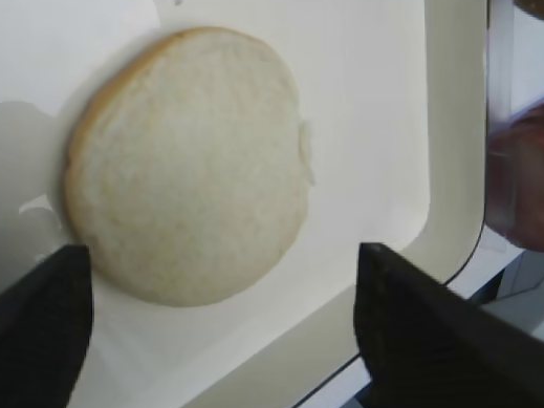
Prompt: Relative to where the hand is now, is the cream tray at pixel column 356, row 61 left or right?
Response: right

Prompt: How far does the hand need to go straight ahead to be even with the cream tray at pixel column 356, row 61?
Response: approximately 0.112 m

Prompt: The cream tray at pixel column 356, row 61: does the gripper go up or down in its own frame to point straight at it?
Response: up

